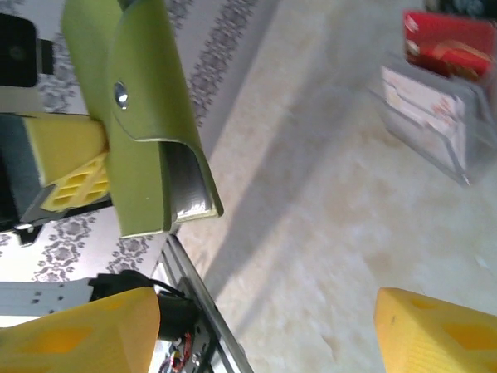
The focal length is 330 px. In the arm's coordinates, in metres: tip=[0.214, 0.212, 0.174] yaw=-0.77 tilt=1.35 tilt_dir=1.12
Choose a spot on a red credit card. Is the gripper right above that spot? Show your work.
Red credit card: pixel (449, 45)
Going straight down, the gripper lands: right of the image
Offset right in the image ~ 0.066 m, ignoring height (the point only appears left of the landing spot because of the viewpoint)
Offset up in the image ~ 0.172 m
Image right, in the arm's axes = (cos(yaw), sin(yaw)) = (cos(-0.77), sin(-0.77)) = (0.718, -0.696)
Image up, in the arm's axes = (-sin(yaw), cos(yaw)) = (0.696, 0.718)
Move = offset right * image right + offset up * image up = 0.066 * (0.718, -0.696) + 0.172 * (0.696, 0.718) = (0.167, 0.078) m
Goal = tip + move = (0.214, 0.212) + (0.167, 0.078) = (0.381, 0.290) m
Distance to move = sqrt(0.167**2 + 0.078**2) = 0.184 m
Lined up (within 0.02 m)? 0.184 >= 0.02, so no
